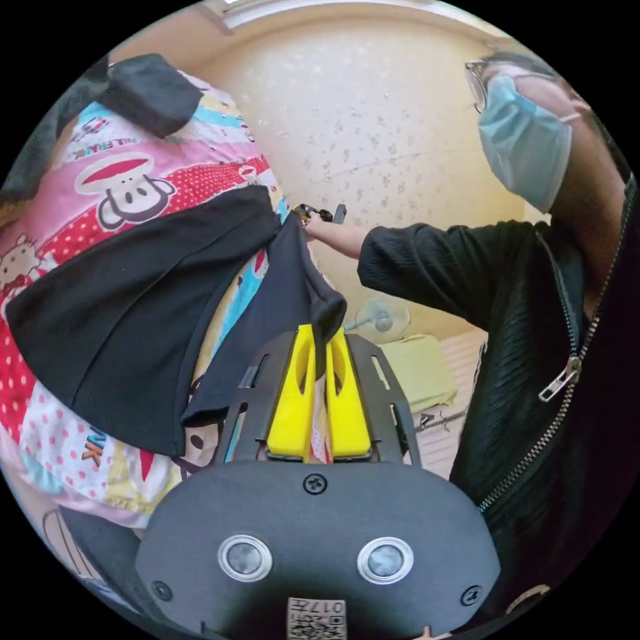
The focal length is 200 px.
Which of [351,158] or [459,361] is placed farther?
[459,361]

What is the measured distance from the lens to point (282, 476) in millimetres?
45

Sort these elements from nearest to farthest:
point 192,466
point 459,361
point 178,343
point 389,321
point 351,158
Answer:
point 192,466
point 178,343
point 351,158
point 389,321
point 459,361

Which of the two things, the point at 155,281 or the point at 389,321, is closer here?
the point at 155,281

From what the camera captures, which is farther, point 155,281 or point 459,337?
point 459,337

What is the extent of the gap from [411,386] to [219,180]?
101.94 inches

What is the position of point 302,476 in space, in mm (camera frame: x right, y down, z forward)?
(-5, 45, 45)

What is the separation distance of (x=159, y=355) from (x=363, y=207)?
1.62m

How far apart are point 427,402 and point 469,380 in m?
0.94

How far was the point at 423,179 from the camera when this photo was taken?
121.9 cm

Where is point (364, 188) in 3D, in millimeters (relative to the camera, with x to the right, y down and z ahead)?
(338, -1020, 1306)

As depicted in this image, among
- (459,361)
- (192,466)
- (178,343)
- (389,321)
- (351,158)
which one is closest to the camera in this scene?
(192,466)

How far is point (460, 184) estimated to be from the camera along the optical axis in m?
1.20

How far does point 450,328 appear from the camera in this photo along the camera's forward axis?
2.63 m

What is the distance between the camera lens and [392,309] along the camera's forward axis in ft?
5.22

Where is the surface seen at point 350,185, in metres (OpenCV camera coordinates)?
(0.223, -1.025, 1.291)

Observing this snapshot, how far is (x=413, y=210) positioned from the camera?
4.663 ft

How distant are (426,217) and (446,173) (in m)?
0.45

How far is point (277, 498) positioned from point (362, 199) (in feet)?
5.57

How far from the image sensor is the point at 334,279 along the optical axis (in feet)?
6.17

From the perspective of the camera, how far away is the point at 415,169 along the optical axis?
1.17 meters

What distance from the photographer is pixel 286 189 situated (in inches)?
50.90

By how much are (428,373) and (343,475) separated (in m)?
2.71
